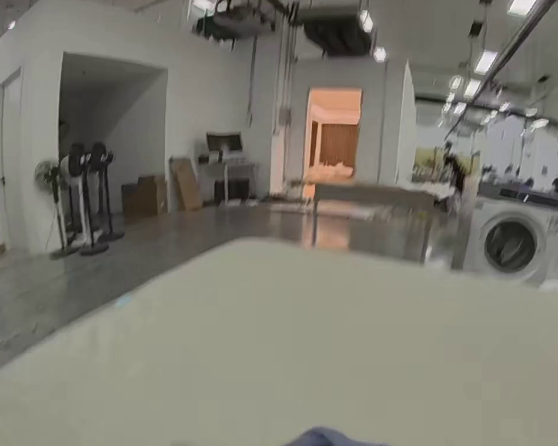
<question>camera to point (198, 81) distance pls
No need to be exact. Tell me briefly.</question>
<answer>Seen from the camera, point (198, 81) lies at a depth of 557 centimeters.</answer>
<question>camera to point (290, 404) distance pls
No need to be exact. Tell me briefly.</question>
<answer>Seen from the camera, point (290, 404) lies at a depth of 38 centimeters.</answer>
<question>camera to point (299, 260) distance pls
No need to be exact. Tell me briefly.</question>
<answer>Seen from the camera, point (299, 260) lies at a depth of 96 centimeters.</answer>
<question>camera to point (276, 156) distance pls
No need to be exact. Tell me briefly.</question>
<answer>Seen from the camera, point (276, 156) lies at a depth of 682 centimeters.</answer>
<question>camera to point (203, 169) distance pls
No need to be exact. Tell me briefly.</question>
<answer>Seen from the camera, point (203, 169) lies at a depth of 600 centimeters.</answer>
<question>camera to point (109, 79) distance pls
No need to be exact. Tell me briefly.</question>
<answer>Seen from the camera, point (109, 79) lies at a depth of 477 centimeters.</answer>
